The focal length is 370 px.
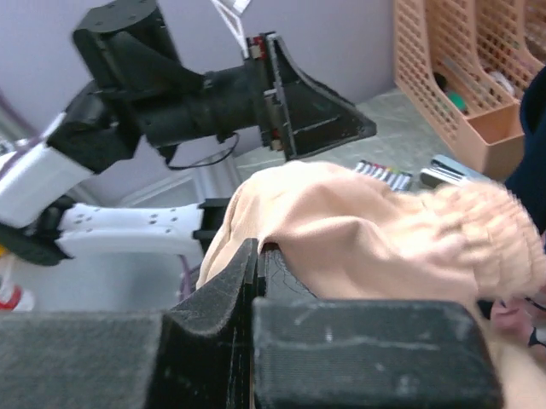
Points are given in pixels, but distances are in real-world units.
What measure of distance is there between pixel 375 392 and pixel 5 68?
2.316ft

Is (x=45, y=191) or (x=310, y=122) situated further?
(x=45, y=191)

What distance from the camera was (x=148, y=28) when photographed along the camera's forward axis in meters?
0.272

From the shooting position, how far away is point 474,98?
0.667 meters

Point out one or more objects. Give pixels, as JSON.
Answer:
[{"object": "shorts", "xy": [369, 234]}]

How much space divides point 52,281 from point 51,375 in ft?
2.599

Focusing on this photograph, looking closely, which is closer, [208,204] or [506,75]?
[208,204]

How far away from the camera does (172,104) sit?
320 millimetres

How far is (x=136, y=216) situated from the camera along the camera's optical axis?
0.504m

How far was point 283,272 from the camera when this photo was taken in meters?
0.104

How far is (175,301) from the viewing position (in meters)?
0.600

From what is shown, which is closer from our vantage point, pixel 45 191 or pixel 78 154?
pixel 78 154

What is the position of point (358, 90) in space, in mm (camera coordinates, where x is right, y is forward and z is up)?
(183, 783, 242)

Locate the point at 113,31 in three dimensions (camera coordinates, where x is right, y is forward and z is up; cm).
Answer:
(-11.4, 26.4, 12.4)

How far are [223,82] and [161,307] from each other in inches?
16.36

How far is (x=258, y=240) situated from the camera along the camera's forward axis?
0.464ft

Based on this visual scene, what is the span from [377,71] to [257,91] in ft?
1.788

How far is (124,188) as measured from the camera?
782 millimetres
